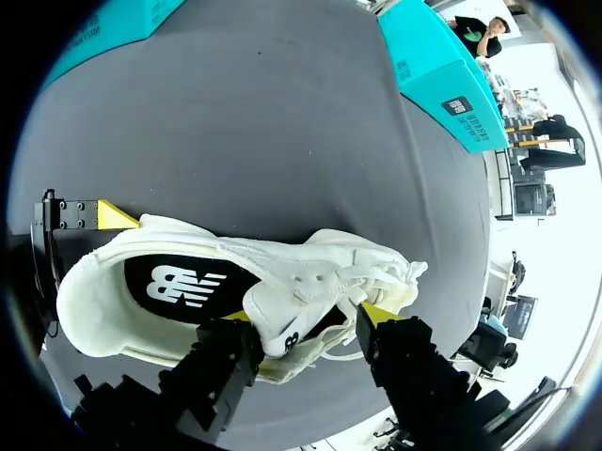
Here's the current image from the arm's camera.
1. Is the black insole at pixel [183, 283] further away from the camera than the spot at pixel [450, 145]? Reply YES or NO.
NO
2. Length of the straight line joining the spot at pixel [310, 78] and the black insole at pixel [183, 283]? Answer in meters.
0.246 meters
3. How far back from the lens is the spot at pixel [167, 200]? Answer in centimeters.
13.1 centimeters
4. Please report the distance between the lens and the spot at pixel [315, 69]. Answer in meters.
0.186 meters
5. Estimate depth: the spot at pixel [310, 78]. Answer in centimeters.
18.5 centimeters
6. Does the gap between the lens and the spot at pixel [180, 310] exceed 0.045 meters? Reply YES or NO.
YES
